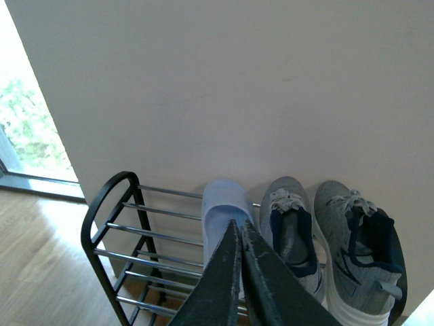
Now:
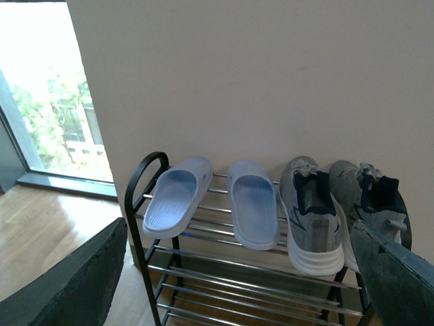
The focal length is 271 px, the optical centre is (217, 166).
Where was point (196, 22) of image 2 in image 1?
[158, 25]
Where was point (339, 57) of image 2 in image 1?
[327, 67]
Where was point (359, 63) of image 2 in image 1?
[351, 74]
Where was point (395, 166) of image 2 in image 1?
[390, 187]
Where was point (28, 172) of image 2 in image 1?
[5, 174]
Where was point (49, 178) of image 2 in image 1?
[28, 181]
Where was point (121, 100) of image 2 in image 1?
[81, 112]
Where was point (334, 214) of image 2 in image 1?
[314, 271]
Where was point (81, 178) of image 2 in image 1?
[62, 180]
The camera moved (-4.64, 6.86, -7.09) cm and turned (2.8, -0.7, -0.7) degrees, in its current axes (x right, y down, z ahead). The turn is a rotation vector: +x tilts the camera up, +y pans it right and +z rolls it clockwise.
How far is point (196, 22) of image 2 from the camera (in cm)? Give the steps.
In image 1: (158, 25)
Lens distortion: small
Without the rotation = (158, 25) rotated by (-2.8, 0.7, 0.7) degrees = (164, 41)
Disparity in x = 164 - 196 = -32 px
Pixels from centre = 164 - 217 = -53 px
Depth = (focal length * move right - pixels from centre * move ahead) / disparity = (271 * (-4.64) - (-53) * (-7.09)) / (-32) = (-1257.44 - 375.77) / (-32) = -1633.21 / (-32) = 51.0 cm
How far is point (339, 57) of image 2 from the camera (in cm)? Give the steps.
In image 1: (327, 67)
Lens distortion: small
Without the rotation = (327, 67) rotated by (-2.8, 0.7, 0.7) degrees = (330, 83)
Disparity in y = 83 - 57 = 26 px
Pixels from centre = 83 - 166 = -83 px
Depth = (focal length * move down - pixels from centre * move ahead) / disparity = (271 * 6.86 - (-83) * (-7.09)) / 26 = (1859.06 - 588.47) / 26 = 1270.59 / 26 = 48.9 cm
